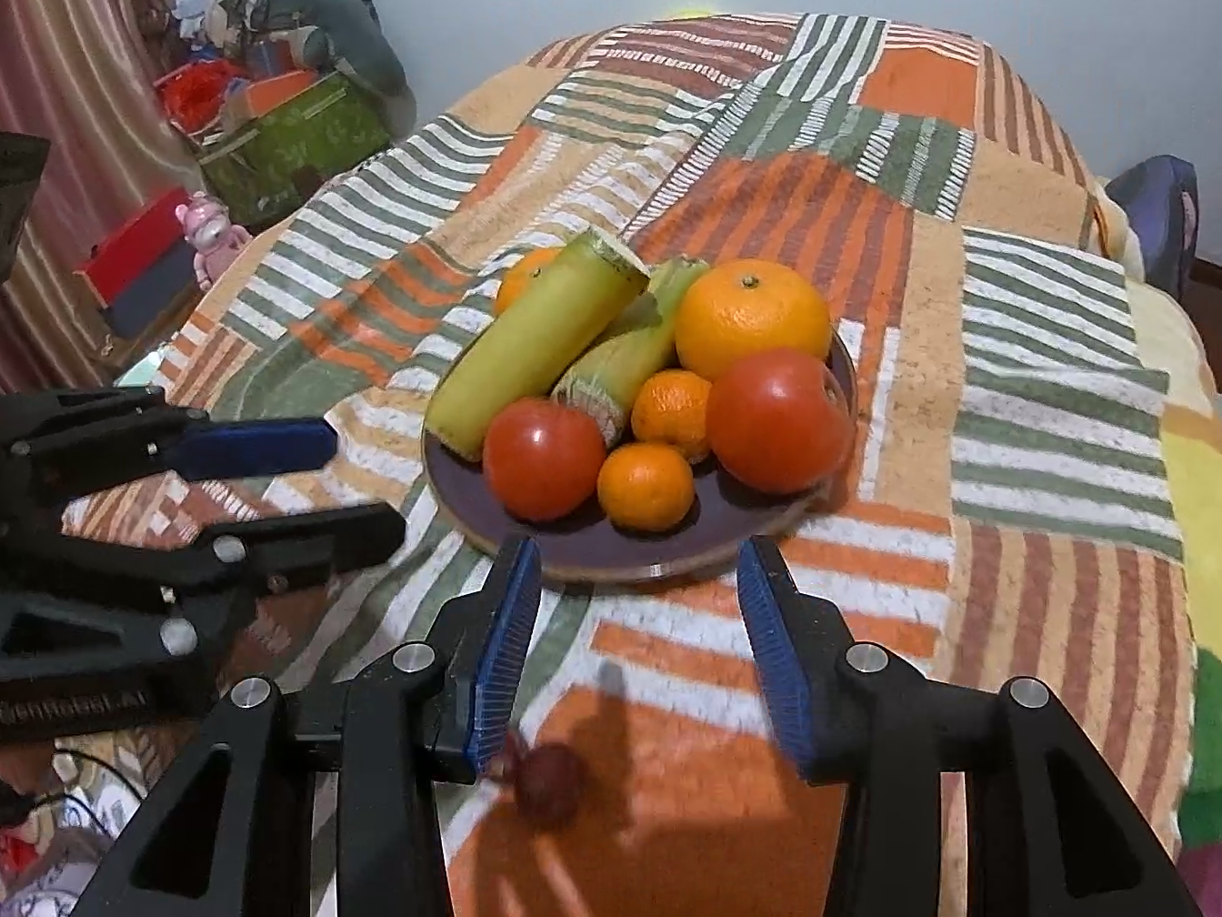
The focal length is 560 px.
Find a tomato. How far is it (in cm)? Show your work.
Position in the image: (544, 459)
Edge pixels: (483, 443), (596, 478)
Size in pixels = √((596 - 483)² + (478 - 443)²) = 118 px
True size ≈ 4.4 cm
Distance = focal length · true size / size in pixels = 560 · 4.4 / 118 = 20.9 cm
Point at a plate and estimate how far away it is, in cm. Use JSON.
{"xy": [723, 518], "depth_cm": 19.9}
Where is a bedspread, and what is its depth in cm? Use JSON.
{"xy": [1059, 396], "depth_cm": 20.7}
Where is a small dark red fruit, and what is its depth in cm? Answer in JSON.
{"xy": [548, 782], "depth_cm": 13.0}
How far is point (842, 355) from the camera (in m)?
0.232
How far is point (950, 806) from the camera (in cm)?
12.1
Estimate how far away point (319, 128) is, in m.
1.212
